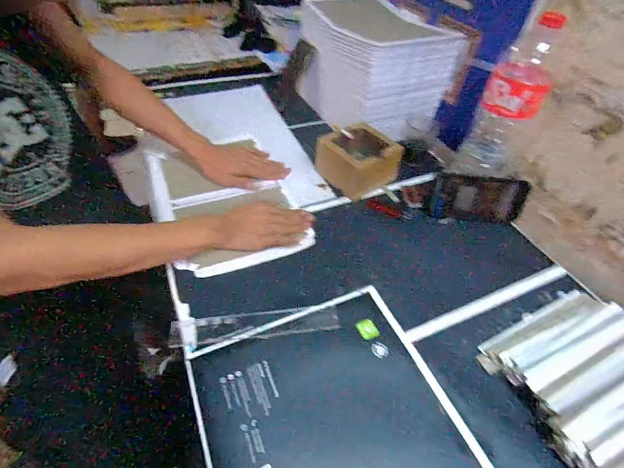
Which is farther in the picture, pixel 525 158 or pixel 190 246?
pixel 525 158

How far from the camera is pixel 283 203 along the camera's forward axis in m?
0.625

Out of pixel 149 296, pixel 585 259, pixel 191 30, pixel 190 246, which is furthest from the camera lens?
pixel 191 30

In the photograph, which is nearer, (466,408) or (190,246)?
(466,408)

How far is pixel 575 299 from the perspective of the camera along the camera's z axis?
520 mm

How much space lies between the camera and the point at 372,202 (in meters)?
0.661

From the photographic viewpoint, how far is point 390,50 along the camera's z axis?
25.11 inches

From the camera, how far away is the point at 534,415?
0.388 metres

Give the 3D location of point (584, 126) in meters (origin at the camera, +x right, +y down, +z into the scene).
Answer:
(0.446, -0.175, 0.549)

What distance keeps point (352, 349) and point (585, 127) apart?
52.2 cm

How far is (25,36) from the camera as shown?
1.492 ft

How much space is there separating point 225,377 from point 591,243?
638mm

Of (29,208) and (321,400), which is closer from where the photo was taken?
(321,400)

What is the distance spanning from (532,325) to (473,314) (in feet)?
0.256

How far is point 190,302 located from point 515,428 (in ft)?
1.441

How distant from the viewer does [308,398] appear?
1.348ft

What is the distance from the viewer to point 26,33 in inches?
17.96

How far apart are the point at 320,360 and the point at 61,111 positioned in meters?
0.545

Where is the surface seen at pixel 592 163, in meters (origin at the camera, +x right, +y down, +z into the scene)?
(0.463, -0.117, 0.556)

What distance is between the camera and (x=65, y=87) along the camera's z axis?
525 millimetres

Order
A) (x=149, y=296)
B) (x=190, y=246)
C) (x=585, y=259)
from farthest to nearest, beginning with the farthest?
(x=585, y=259) → (x=190, y=246) → (x=149, y=296)

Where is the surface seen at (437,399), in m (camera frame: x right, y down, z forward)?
(0.156, 0.205, 0.415)

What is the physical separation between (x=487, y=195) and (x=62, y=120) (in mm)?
732
